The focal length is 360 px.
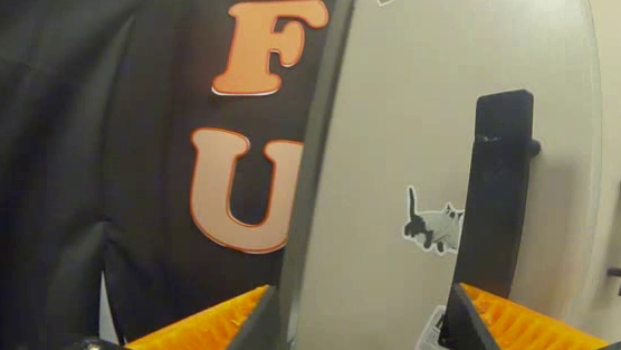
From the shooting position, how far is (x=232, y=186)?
2.796 feet

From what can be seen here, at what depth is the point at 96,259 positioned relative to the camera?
782 mm

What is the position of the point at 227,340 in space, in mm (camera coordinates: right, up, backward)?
(-30, -65, -109)

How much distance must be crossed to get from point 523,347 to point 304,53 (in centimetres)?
84.1

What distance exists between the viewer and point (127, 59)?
0.834m

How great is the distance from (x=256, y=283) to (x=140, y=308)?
0.374 meters

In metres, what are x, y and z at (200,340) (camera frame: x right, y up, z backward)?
(-0.039, -0.064, -0.106)

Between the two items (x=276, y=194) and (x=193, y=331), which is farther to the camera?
(x=276, y=194)

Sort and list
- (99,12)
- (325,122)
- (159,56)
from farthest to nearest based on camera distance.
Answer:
(159,56) → (99,12) → (325,122)

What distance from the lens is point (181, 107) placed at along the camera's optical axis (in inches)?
34.23

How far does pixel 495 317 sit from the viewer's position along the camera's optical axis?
110 mm

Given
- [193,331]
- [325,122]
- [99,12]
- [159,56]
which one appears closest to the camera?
[193,331]

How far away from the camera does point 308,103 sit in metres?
0.815

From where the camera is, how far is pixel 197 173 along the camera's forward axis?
2.844ft

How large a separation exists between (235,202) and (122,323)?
55.4 centimetres

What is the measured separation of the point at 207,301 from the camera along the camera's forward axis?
91.3 cm

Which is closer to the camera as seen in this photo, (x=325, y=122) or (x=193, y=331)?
(x=193, y=331)

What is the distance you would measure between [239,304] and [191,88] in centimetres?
83.8

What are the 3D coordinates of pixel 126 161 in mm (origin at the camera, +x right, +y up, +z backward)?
(-477, 19, -842)

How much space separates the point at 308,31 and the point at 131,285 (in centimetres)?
91.3

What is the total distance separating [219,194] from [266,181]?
0.420 ft

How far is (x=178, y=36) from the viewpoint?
88.1 centimetres
